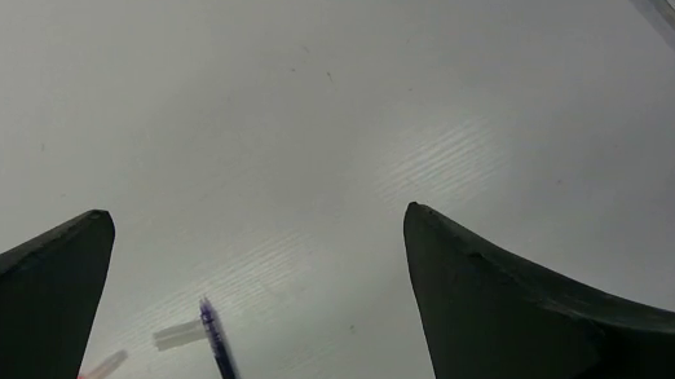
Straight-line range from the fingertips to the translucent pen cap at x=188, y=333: 28cm.
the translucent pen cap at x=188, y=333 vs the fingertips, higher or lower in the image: Lower.
